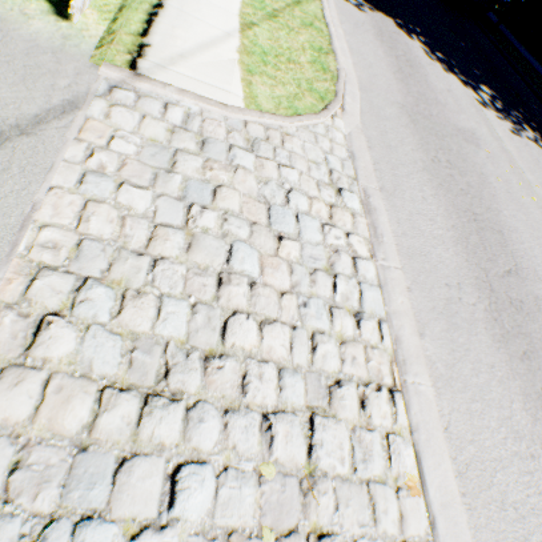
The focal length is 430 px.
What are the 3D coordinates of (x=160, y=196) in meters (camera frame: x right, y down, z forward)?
(-1.00, -0.68, 3.75)

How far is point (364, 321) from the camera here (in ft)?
13.5

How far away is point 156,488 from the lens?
249 cm

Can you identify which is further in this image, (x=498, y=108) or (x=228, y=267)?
(x=498, y=108)

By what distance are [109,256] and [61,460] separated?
1408mm

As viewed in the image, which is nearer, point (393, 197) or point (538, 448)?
point (538, 448)

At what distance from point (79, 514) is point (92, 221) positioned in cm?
198

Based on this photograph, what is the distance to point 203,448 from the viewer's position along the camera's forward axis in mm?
2728

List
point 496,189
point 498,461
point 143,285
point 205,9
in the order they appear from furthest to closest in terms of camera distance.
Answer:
point 496,189 > point 205,9 > point 498,461 > point 143,285

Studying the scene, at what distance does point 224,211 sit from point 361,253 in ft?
5.31

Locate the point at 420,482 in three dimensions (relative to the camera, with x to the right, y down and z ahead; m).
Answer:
(1.11, 1.57, 3.42)

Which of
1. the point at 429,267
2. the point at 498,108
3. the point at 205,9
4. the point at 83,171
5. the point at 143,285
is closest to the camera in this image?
the point at 143,285

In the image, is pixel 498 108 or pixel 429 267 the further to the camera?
pixel 498 108

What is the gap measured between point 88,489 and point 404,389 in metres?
2.62

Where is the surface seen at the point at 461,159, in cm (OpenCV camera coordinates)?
(344, -206, 778)

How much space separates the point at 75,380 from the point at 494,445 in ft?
11.7

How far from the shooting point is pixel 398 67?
940 centimetres

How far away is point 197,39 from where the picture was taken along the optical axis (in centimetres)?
561

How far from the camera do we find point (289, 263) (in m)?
4.04

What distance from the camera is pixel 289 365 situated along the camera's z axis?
11.1 ft

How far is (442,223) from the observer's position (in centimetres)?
600

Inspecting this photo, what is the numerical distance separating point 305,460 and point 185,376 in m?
0.99

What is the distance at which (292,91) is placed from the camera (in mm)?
6025
